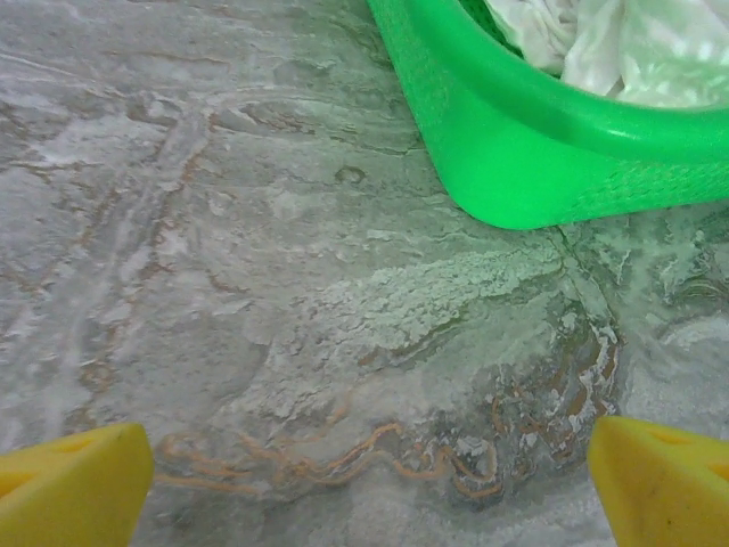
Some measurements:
**Question:** Of the two, the surface at (147, 100) and the surface at (153, 290), which one is farther back?
**Answer:** the surface at (147, 100)

**Question:** If I'm looking through this camera, how far away is the surface at (330, 127), in cm?
**Answer:** approximately 23.1 centimetres

**Question:** What's the range from the camera to the surface at (47, 178), in cm?
**Answer:** approximately 19.5 centimetres

**Question:** Quick one: depth of the surface at (586, 264), in cm?
**Answer:** approximately 20.7 centimetres

**Question:** Estimate the camera's range to the surface at (48, 514). Give it in cm.
**Answer:** approximately 6.6 centimetres

